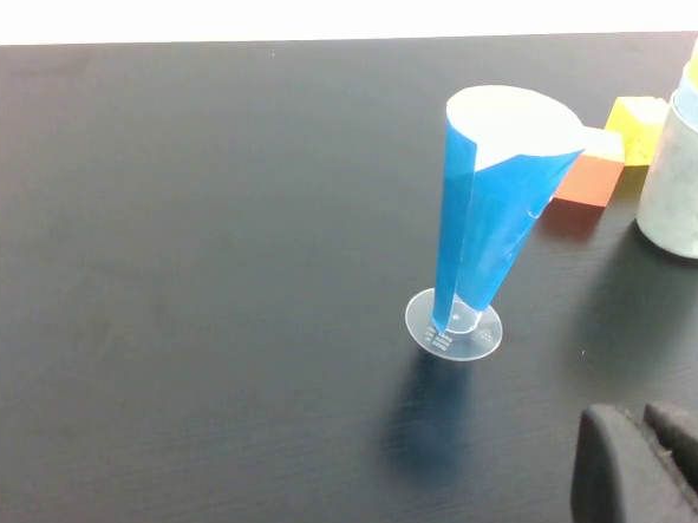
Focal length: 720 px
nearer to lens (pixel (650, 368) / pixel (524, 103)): pixel (524, 103)
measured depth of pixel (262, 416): 32.1 centimeters
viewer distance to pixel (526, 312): 39.5 centimeters
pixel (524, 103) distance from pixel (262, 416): 17.8 centimeters
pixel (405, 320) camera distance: 37.9 centimeters
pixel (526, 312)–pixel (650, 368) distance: 6.9 centimeters
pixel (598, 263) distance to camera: 43.6 centimeters
